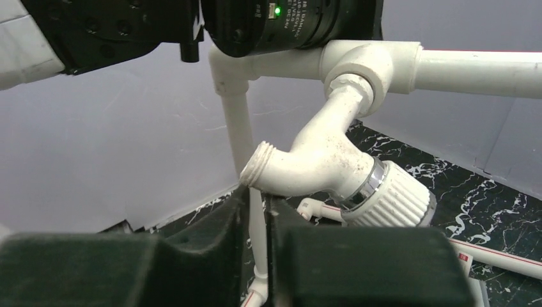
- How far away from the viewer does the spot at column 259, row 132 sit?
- Approx. 73.8 cm
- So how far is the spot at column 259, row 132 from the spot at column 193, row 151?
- Approx. 18.3 cm
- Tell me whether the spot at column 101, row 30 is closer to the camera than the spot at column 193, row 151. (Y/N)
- Y
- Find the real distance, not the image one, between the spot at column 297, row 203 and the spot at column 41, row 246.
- Approx. 60.2 cm
